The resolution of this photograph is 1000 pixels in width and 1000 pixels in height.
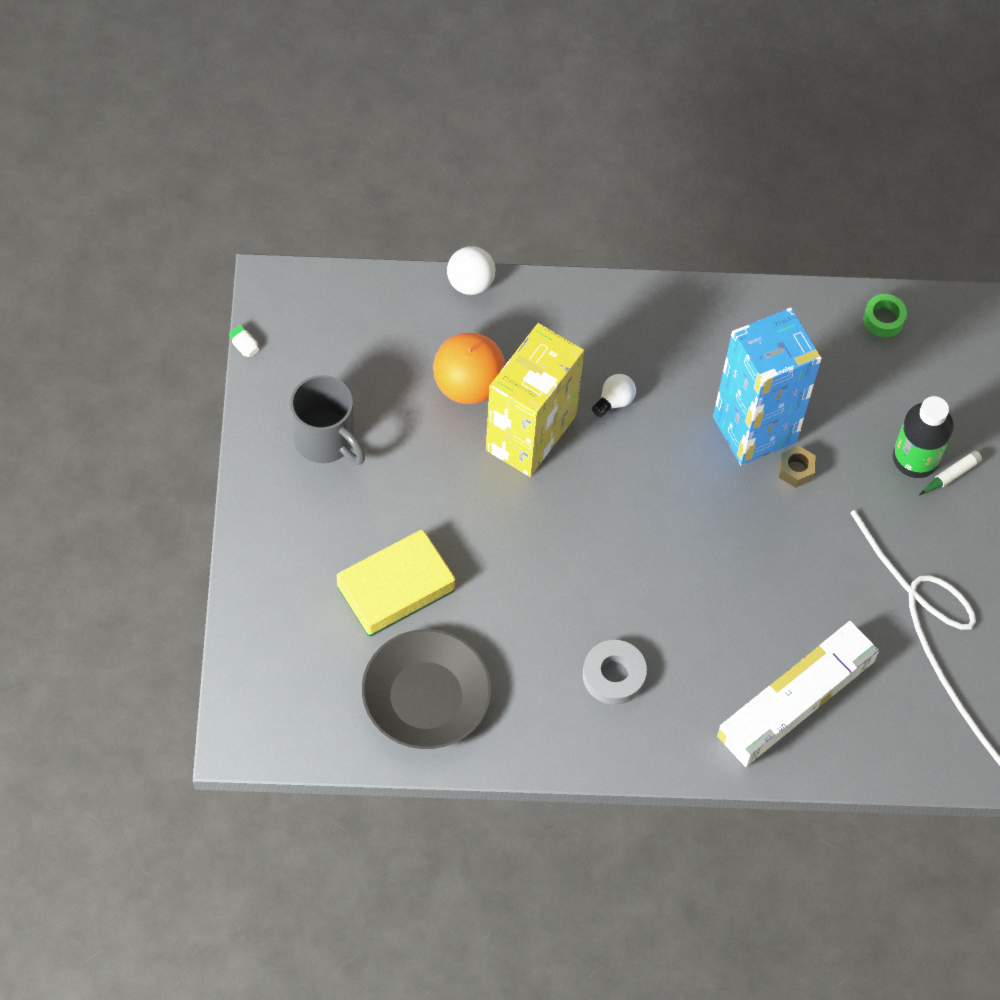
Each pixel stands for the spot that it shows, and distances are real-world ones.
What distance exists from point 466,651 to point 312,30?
1.85 metres

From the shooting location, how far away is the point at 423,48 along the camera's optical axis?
432.8cm

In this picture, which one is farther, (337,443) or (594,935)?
(594,935)

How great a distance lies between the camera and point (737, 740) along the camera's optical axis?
2.74 meters

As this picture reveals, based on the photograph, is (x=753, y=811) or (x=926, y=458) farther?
(x=753, y=811)

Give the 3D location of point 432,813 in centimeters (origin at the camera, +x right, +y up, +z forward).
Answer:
(-9.9, -45.8, 372.0)

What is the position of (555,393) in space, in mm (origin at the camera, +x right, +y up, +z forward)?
(61, 117, 2799)

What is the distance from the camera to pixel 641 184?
421.9 cm

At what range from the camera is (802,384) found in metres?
2.80

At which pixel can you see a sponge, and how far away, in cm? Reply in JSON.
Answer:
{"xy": [396, 583], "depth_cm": 280.7}

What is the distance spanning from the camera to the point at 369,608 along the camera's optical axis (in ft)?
9.16

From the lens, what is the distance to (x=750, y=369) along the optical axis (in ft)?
9.08

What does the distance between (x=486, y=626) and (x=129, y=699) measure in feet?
3.64

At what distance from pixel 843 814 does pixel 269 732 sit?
125.4cm

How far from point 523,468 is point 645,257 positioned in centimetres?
132.3

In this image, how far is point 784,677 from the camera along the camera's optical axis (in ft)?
9.09

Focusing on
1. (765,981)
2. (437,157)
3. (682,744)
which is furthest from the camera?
(437,157)

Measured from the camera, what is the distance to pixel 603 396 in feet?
9.61
